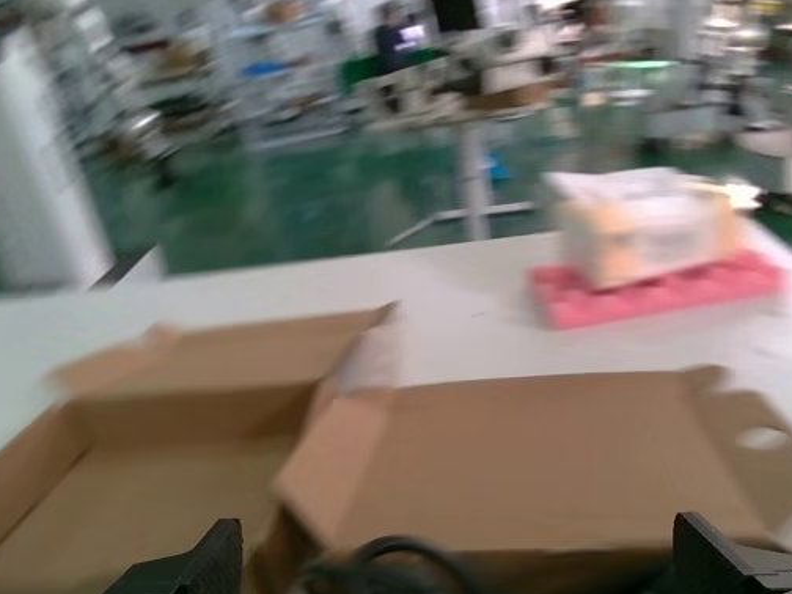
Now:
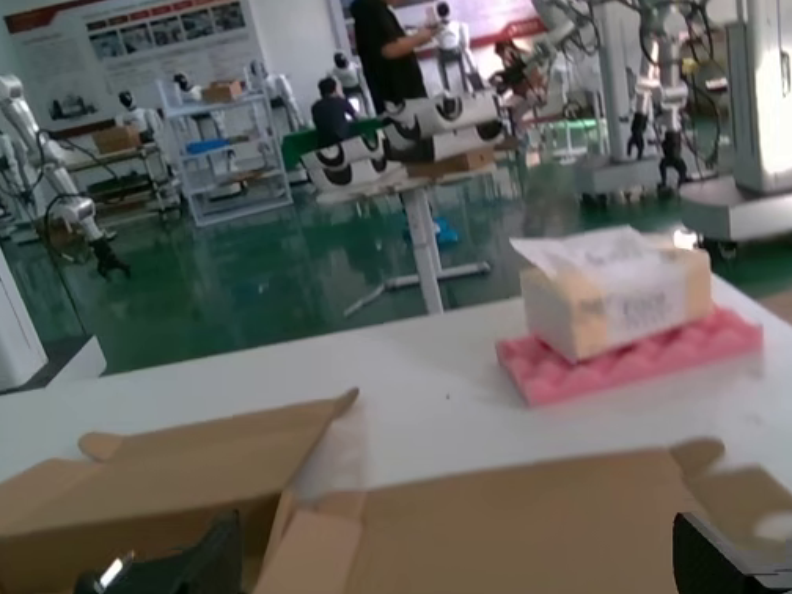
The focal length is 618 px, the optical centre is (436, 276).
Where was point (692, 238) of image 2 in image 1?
[752, 190]
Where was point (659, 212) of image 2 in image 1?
[717, 161]
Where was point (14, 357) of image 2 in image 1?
[85, 258]
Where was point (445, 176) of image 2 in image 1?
[498, 111]
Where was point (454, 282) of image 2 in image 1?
[503, 218]
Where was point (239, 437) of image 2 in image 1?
[286, 337]
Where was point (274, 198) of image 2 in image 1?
[328, 125]
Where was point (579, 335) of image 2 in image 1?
[604, 265]
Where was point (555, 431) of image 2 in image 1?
[574, 351]
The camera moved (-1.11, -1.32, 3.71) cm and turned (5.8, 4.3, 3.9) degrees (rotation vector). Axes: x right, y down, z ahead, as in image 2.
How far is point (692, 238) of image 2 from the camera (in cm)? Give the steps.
Match in image 1: (752, 190)
Lens distortion: small
Without the rotation = (752, 190) rotated by (-5.8, -4.3, -3.9) degrees = (689, 236)
Disparity in x = 689 - 692 = -3 px, too small to triangulate
Estimated depth: about 253.4 cm
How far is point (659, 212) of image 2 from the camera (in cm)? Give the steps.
Match in image 1: (717, 161)
Lens distortion: small
Without the rotation = (717, 161) rotated by (-5.8, -4.3, -3.9) degrees = (653, 211)
Disparity in x = 653 - 659 = -6 px, too small to triangulate
Estimated depth: about 299.6 cm
